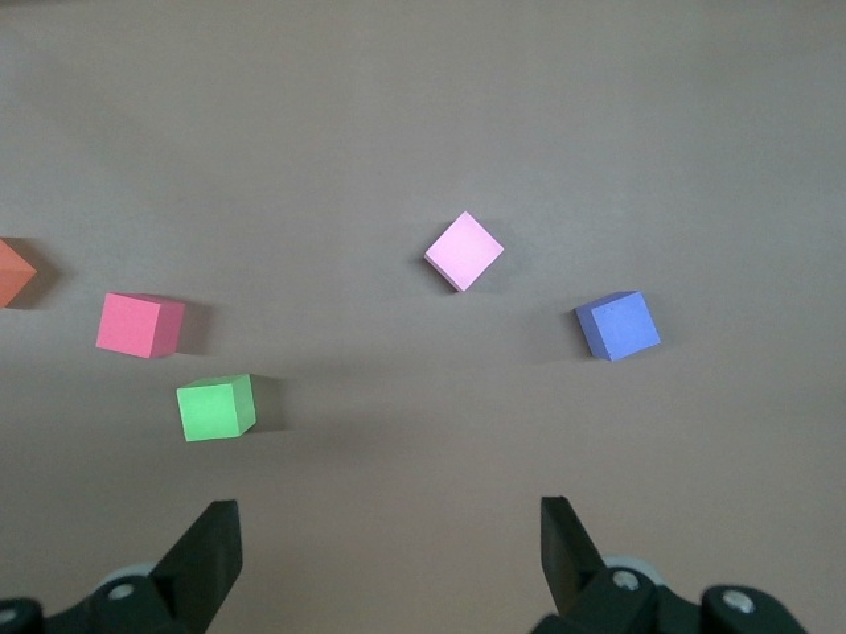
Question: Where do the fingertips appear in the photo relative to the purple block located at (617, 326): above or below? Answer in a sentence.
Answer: In the photo, the fingertips are below the purple block located at (617, 326).

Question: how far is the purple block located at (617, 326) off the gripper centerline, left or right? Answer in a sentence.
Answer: To be in line with the purple block located at (617, 326), the fingertips should slide 22 cm right.

